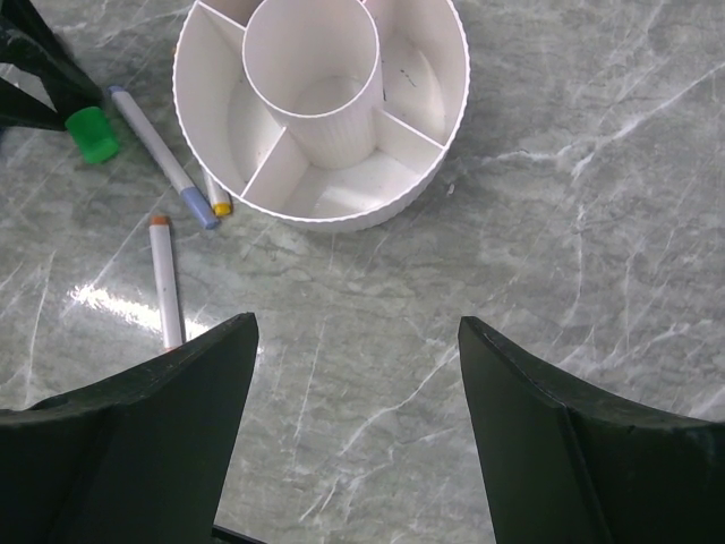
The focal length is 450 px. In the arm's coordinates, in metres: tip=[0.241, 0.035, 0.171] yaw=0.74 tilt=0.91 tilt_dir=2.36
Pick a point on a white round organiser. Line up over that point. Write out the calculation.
White round organiser: at (331, 142)
Spot straight below the gripper: (379, 304)
Error right in the picture ≈ -0.021 m
Error up in the picture ≈ 0.087 m
Picture right, in the arm's axes = (cos(yaw), sin(yaw)) = (cos(0.74), sin(0.74)) = (0.738, 0.674)
Picture up, in the arm's axes = (-sin(yaw), cos(yaw)) = (-0.674, 0.738)
Move = error right * picture right + error up * picture up = -0.021 * (0.738, 0.674) + 0.087 * (-0.674, 0.738) = (-0.074, 0.050) m
Goal = tip + move = (0.241, 0.035) + (-0.074, 0.050) = (0.167, 0.085) m
Length of the move = sqrt((-0.074)^2 + 0.050^2) = 0.089 m
Lined up before moving (within 0.02 m)? 0.089 >= 0.02, so no
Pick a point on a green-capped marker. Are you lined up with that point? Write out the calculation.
Green-capped marker: at (88, 127)
Spot straight below the gripper: (379, 304)
Error right in the picture ≈ -0.202 m
Error up in the picture ≈ 0.122 m
Picture right, in the arm's axes = (cos(yaw), sin(yaw)) = (cos(0.74), sin(0.74)) = (0.738, 0.674)
Picture up, in the arm's axes = (-sin(yaw), cos(yaw)) = (-0.674, 0.738)
Move = error right * picture right + error up * picture up = -0.202 * (0.738, 0.674) + 0.122 * (-0.674, 0.738) = (-0.231, -0.046) m
Goal = tip + move = (0.241, 0.035) + (-0.231, -0.046) = (0.010, -0.011) m
Length of the move = sqrt((-0.231)^2 + (-0.046)^2) = 0.236 m
Lined up (within 0.02 m)? 0.236 >= 0.02, so no
